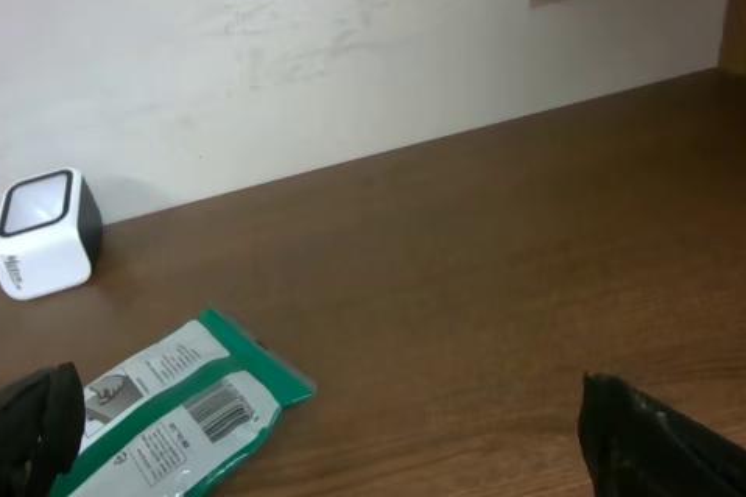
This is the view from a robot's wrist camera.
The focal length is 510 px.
Tool tip moves 8 cm along its heading. Still short of the packet afterwards?
yes
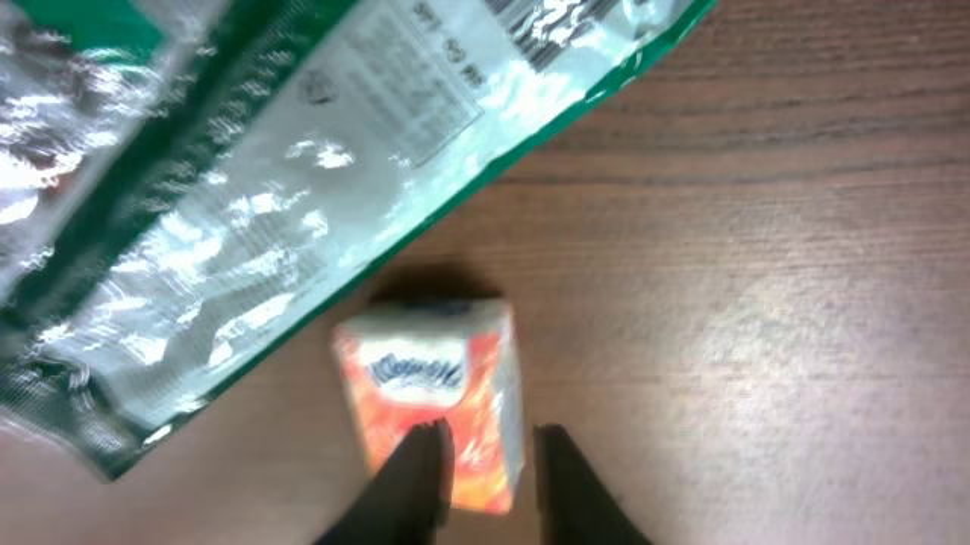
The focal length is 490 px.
Tool tip moves 3 cm along its heading. Still short of the packet at column 426, row 356 afterwards?
yes
